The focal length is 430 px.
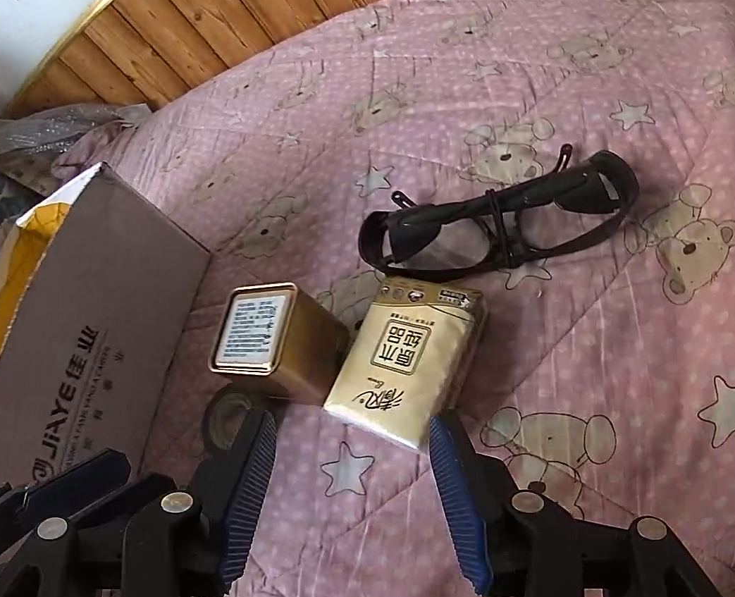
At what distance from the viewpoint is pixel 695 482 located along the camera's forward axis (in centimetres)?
12.0

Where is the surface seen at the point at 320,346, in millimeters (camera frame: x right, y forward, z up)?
(-23, 211, -23)

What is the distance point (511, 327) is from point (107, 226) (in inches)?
9.75

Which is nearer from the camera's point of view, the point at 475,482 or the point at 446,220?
the point at 475,482

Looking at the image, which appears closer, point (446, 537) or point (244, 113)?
point (446, 537)

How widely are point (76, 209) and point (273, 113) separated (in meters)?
0.249

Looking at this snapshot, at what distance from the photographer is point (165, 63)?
570 millimetres

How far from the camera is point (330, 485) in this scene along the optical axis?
19.5 centimetres

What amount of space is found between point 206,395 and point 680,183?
308 mm

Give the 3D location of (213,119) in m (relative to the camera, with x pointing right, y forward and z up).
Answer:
(-0.192, 0.488, 0.226)

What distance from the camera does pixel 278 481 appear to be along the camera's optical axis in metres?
0.209

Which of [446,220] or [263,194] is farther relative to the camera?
[263,194]

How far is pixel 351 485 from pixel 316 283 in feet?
0.407

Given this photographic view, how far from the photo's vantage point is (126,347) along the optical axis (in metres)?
0.255

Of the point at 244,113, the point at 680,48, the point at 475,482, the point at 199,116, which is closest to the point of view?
the point at 475,482

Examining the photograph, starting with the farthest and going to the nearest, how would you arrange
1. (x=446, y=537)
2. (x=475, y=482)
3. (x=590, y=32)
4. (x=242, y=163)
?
(x=242, y=163) > (x=590, y=32) > (x=446, y=537) > (x=475, y=482)

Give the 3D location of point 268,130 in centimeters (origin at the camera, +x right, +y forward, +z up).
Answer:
(-9.5, 39.5, 16.5)

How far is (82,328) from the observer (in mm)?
225

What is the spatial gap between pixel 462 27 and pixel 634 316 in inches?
12.55

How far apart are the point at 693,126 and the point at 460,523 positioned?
252 mm

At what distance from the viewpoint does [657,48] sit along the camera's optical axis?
0.230 meters

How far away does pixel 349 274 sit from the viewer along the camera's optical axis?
0.839 feet

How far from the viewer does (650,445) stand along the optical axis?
13.9 centimetres
